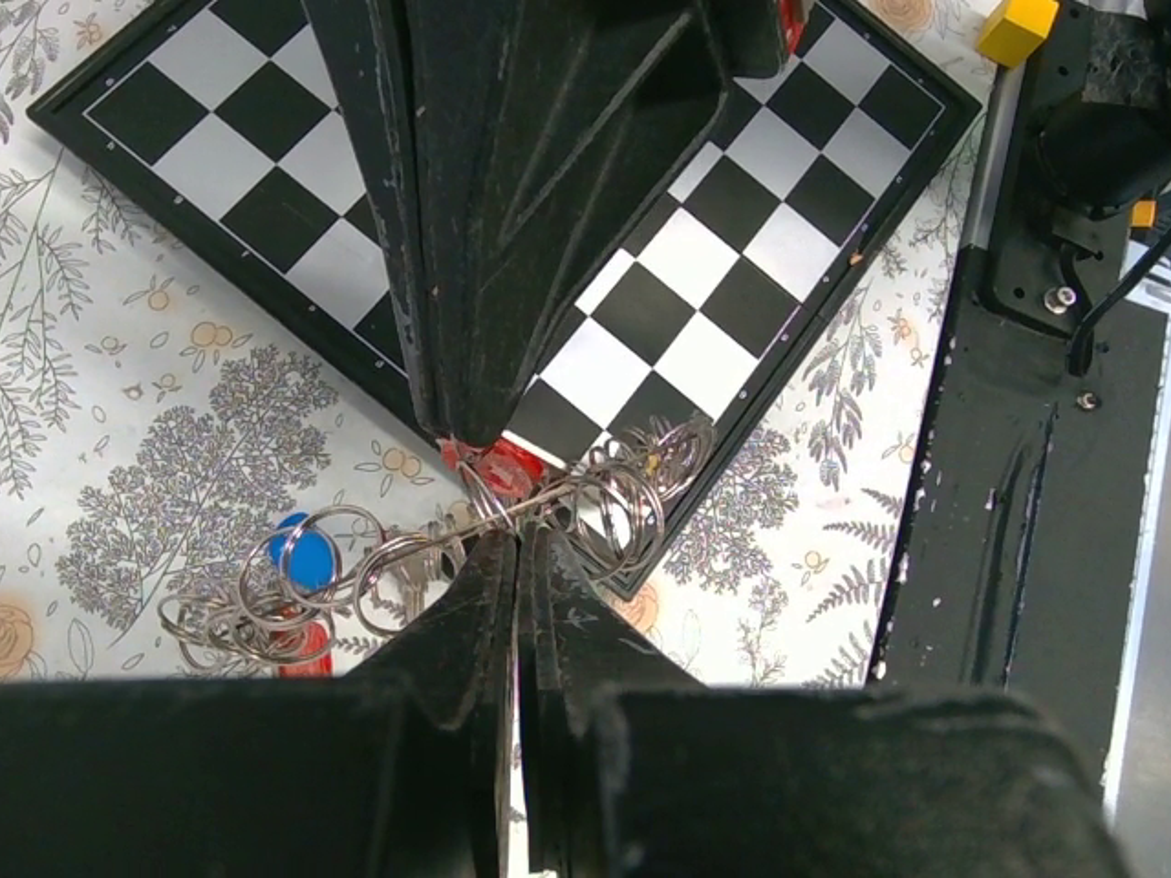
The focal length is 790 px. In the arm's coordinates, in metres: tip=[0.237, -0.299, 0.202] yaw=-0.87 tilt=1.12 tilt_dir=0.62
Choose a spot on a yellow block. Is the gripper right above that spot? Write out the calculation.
Yellow block: pixel (1007, 50)
Spot straight below the gripper: (460, 599)
Offset right in the image ≈ 0.288 m
Offset up in the image ≈ 0.297 m
Image right, in the arm's axes = (cos(yaw), sin(yaw)) = (cos(-0.87), sin(-0.87)) = (0.645, -0.764)
Image up, in the arm's axes = (-sin(yaw), cos(yaw)) = (0.764, 0.645)
Move = offset right * image right + offset up * image up = 0.288 * (0.645, -0.764) + 0.297 * (0.764, 0.645) = (0.413, -0.028) m
Target = tip + move = (0.237, -0.299) + (0.413, -0.028) = (0.650, -0.327) m
Distance to move = sqrt(0.413^2 + (-0.028)^2) = 0.414 m
Lined up (within 0.02 m)? 0.414 >= 0.02, so no
